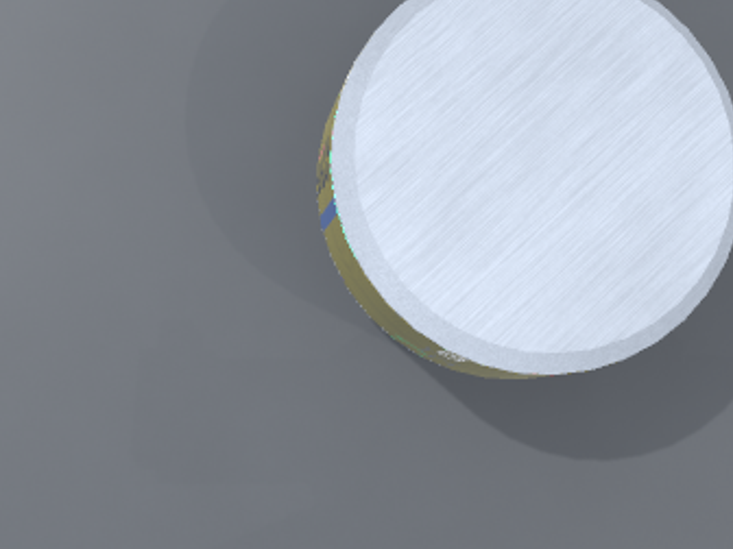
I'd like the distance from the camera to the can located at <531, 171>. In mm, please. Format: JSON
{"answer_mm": 246}
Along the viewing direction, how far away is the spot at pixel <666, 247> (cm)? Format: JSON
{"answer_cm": 24.9}
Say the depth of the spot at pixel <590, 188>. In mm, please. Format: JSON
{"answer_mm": 248}
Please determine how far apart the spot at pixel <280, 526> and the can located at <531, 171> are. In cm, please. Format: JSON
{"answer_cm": 9.2}
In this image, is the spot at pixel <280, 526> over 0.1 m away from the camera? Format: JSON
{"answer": true}
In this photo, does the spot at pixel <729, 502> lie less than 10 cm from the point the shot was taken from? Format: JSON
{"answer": false}
